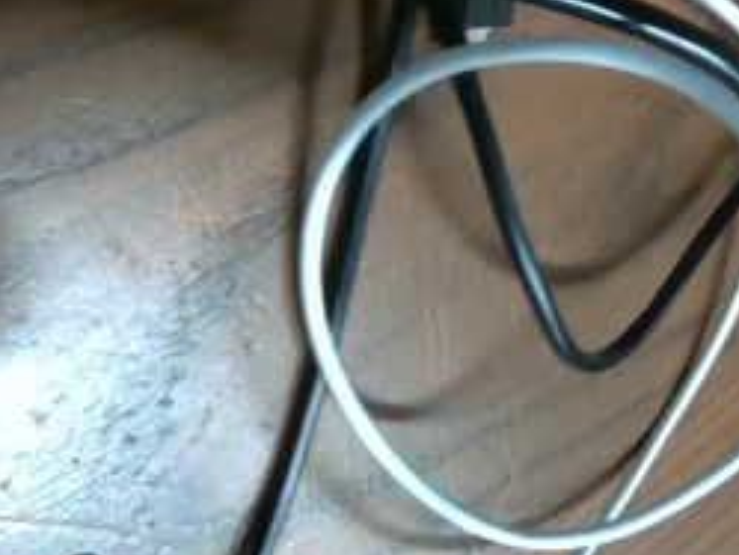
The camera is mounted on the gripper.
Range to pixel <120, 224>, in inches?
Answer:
around 5.0 in
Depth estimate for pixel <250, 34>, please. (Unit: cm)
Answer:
around 12.5 cm
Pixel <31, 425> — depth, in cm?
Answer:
around 13.0 cm
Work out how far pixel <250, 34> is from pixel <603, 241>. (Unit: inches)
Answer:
around 2.9 in
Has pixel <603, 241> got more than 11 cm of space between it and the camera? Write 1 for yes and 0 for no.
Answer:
1
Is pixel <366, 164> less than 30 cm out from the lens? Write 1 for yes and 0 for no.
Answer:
1
